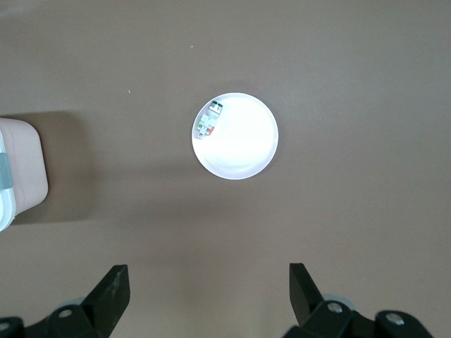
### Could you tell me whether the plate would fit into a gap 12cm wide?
No

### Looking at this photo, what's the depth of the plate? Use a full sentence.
Judging by eye, the plate is 59.8cm from the camera.

